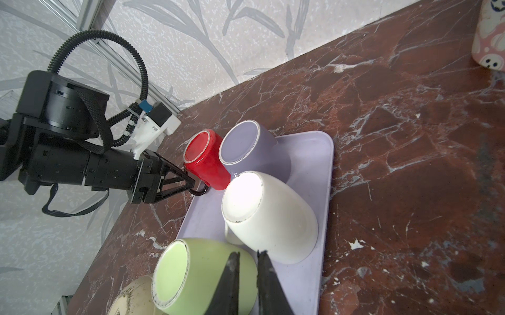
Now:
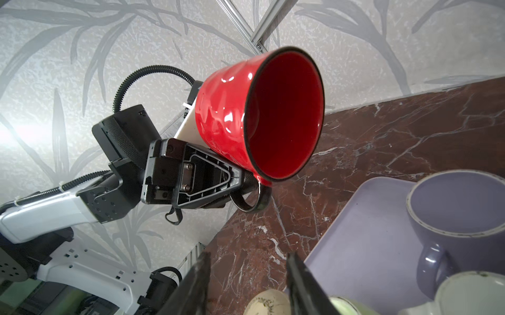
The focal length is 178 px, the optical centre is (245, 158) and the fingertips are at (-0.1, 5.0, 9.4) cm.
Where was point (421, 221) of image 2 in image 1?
[224, 161]
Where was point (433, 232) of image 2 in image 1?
[229, 165]
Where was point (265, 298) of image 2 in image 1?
[126, 289]
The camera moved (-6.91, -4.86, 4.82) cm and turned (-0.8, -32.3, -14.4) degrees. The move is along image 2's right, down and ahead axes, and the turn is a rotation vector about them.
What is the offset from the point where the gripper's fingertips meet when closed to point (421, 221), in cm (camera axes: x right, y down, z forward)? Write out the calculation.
Match in image 1: (224, 161)
Lens distortion: small
Corrected for the turn = (224, 161) rotated by (0.8, 32.3, 14.4) degrees = (329, 167)
Disparity in x = 329 - 421 = -92 px
Pixels from centre = 329 - 245 = 84 px
Depth = (focal length * move right - pixels from centre * move ahead) / disparity = (178 * (-6.91) - 84 * 4.82) / (-92) = (-1229.98 - 404.88) / (-92) = -1634.86 / (-92) = 17.8 cm
Right of the camera ≈ 17.7 cm
Down from the camera ≈ 5.9 cm
Offset = (right, down, depth) - fingertips = (17.7, 5.9, 17.8) - (-0.1, 5.0, 9.4) = (17.8, 0.9, 8.4) cm
Is that point where the fingertips would close? no
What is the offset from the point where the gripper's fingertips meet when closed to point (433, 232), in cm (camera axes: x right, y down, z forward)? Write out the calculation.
Match in image 1: (229, 165)
Lens distortion: small
Corrected for the turn = (229, 165) rotated by (0.8, 32.3, 14.4) degrees = (334, 172)
Disparity in x = 334 - 433 = -99 px
Pixels from centre = 334 - 245 = 89 px
Depth = (focal length * move right - pixels from centre * move ahead) / disparity = (178 * (-6.91) - 89 * 4.82) / (-99) = (-1229.98 - 428.98) / (-99) = -1658.96 / (-99) = 16.8 cm
Right of the camera ≈ 17.8 cm
Down from the camera ≈ 6.5 cm
Offset = (right, down, depth) - fingertips = (17.8, 6.5, 16.8) - (-0.1, 5.0, 9.4) = (17.9, 1.5, 7.4) cm
Is that point where the fingertips would close? no
